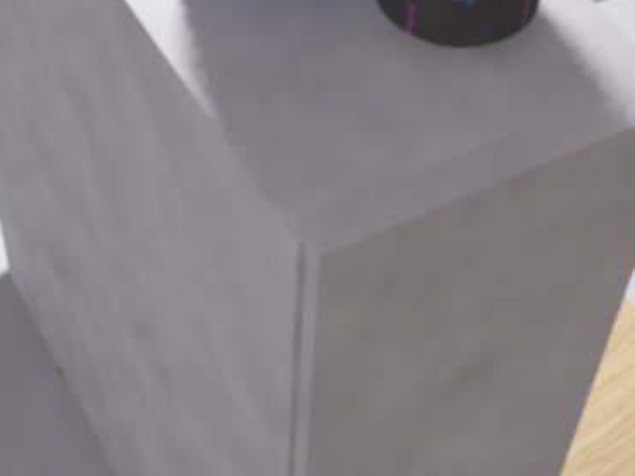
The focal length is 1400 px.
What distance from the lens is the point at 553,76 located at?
53.6 centimetres

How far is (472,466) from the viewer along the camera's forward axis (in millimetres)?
675

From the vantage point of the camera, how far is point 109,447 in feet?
3.32

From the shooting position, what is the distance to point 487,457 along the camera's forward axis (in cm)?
67.7

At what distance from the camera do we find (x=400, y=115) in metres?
0.52

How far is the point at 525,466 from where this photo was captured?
0.71 m
